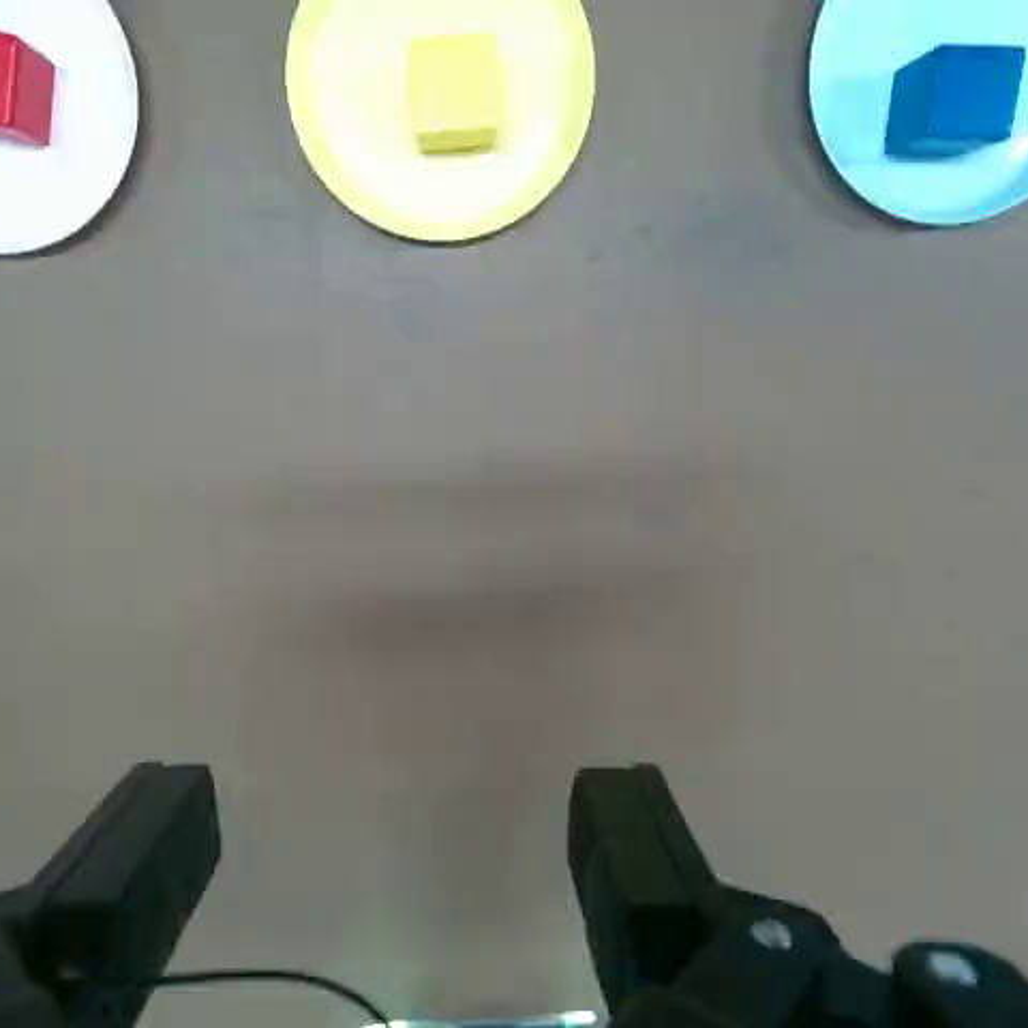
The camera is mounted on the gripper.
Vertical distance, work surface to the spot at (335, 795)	0 inches
